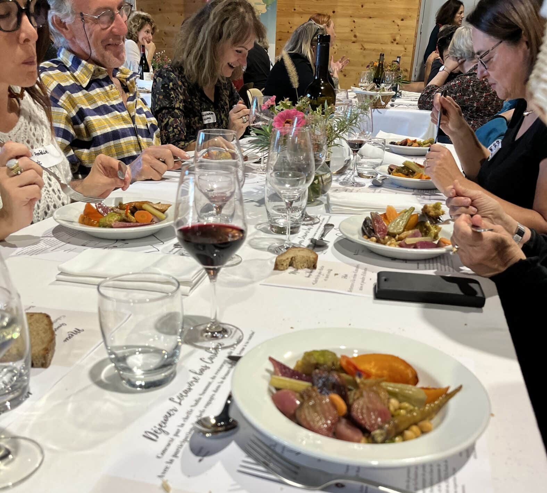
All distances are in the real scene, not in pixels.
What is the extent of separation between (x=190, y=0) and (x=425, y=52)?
406cm

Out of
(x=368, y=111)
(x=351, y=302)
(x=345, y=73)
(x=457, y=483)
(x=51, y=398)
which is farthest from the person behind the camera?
(x=345, y=73)

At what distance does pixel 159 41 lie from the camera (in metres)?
8.48

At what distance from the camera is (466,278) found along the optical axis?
2.99 feet

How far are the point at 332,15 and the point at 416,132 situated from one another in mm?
5179

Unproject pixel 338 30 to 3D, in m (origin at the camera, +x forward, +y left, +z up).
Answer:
(8.01, -1.07, 3.60)

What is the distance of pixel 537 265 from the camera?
3.36ft

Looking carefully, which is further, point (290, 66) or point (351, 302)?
point (290, 66)

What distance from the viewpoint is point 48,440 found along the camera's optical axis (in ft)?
1.75

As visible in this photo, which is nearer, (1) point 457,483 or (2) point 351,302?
(1) point 457,483

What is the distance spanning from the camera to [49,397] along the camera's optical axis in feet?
1.98

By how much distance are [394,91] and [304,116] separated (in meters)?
3.59

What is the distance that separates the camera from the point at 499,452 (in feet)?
1.75

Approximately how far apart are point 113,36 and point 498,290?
5.59 feet

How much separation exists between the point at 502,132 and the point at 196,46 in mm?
1638

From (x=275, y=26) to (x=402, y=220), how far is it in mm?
7857

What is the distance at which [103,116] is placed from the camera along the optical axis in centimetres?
193

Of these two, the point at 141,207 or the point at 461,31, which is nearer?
the point at 141,207

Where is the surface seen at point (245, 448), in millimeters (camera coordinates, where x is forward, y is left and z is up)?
(530, 31, -222)

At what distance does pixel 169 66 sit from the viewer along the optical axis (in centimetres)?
254

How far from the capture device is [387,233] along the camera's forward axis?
114 centimetres

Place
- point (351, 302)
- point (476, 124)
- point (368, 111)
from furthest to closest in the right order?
point (476, 124)
point (368, 111)
point (351, 302)

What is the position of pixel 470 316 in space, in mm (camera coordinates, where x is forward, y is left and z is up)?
(835, -341, -122)
